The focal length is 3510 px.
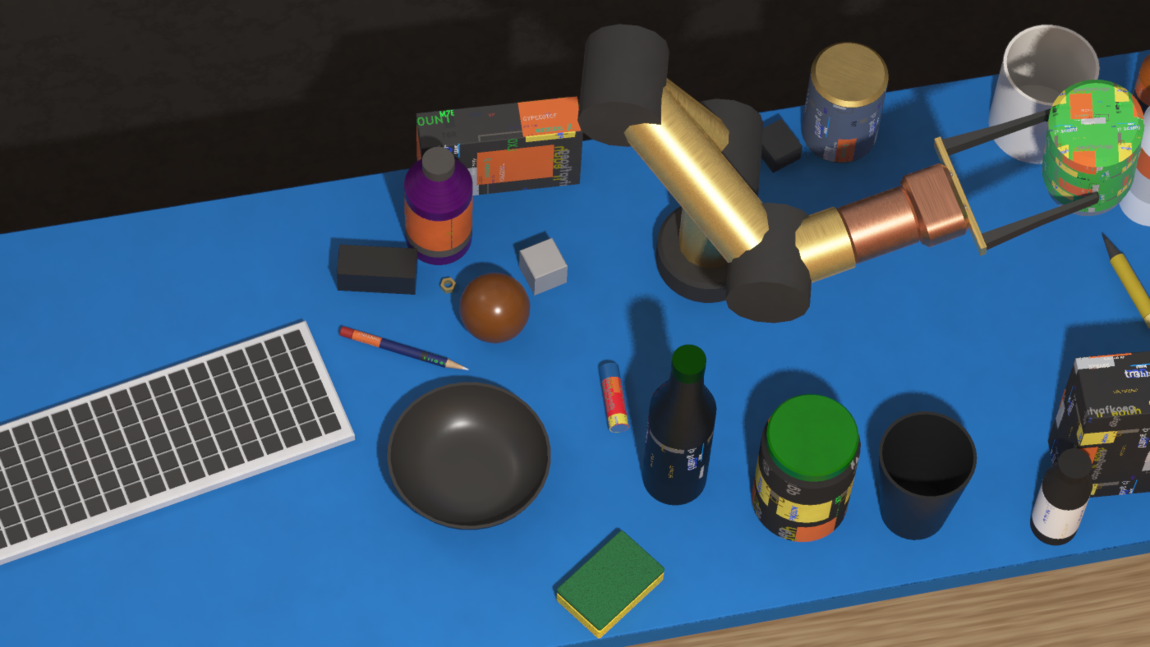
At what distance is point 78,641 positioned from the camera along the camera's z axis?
3155mm

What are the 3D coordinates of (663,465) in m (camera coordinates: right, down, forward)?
(0.080, 0.128, 3.173)

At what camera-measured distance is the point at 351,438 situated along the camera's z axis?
128.10 inches

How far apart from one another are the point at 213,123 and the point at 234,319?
1.991ft

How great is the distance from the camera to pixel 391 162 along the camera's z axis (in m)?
4.027

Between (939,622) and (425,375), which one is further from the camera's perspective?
(939,622)

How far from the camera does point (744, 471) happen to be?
325.7 cm

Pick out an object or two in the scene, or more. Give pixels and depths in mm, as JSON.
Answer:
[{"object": "cup", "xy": [922, 472], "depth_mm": 3240}, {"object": "can", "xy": [844, 102], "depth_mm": 3325}]

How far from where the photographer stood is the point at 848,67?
334.3 cm

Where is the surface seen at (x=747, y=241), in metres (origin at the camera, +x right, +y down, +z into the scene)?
(0.152, -0.072, 3.092)

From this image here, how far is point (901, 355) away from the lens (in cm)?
332.0

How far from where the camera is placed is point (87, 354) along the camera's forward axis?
129.70 inches

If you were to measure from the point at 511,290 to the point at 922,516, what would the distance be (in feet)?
1.437

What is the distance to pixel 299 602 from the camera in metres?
3.180

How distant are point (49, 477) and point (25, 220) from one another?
81.3cm

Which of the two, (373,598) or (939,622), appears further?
(939,622)

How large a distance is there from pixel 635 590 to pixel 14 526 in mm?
567
